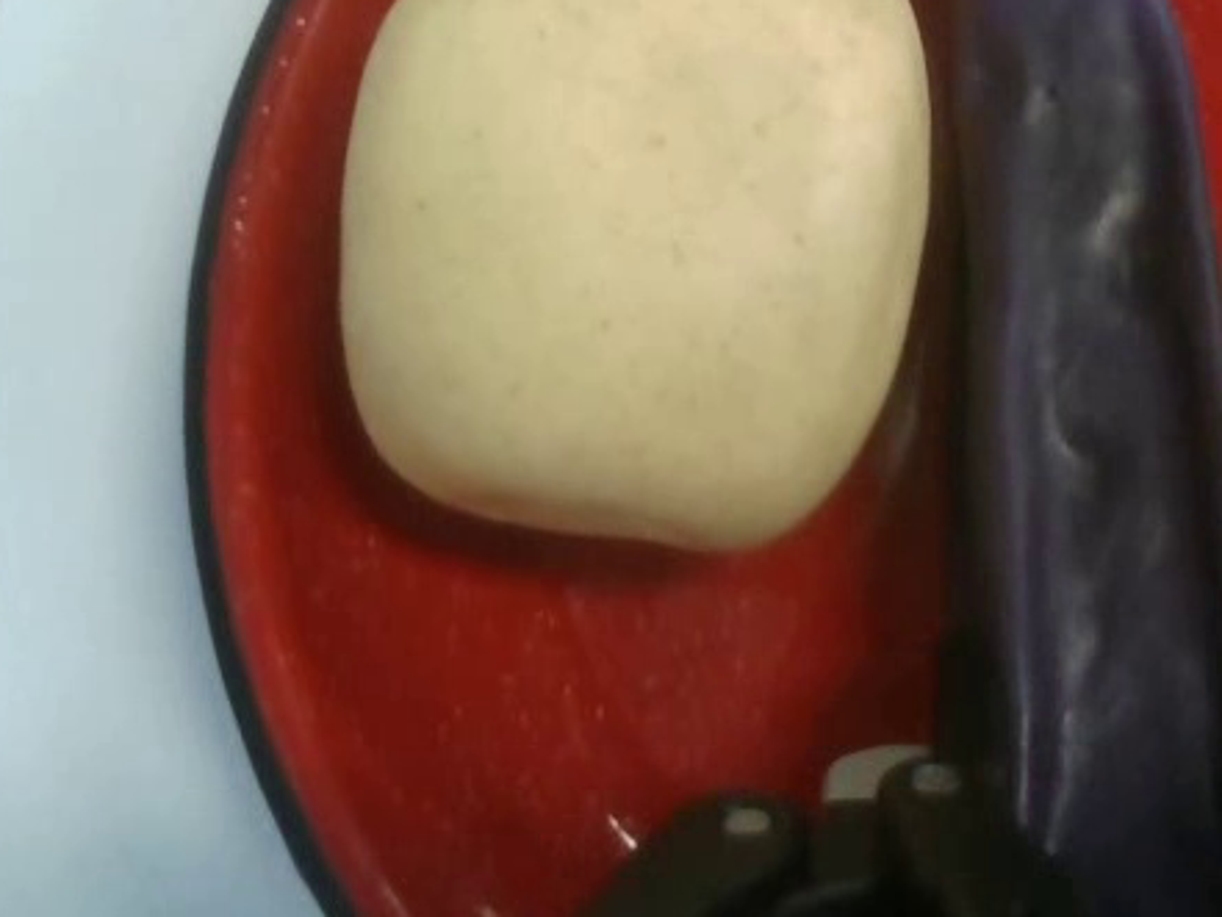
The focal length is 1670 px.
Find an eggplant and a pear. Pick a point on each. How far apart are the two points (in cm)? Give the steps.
Eggplant: pixel (1098, 378), depth ≈ 17.3 cm
Pear: pixel (638, 187), depth ≈ 17.3 cm
Offset across the image ≈ 5.1 cm
Depth offset = 17.3 - 17.3 = 0.0 cm
Total distance = √(offset across the image² + depth offset²) = √(5.1² + 0.0²) = 5.1 cm
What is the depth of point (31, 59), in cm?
24.3
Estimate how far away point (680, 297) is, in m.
0.173
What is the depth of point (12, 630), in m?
0.226
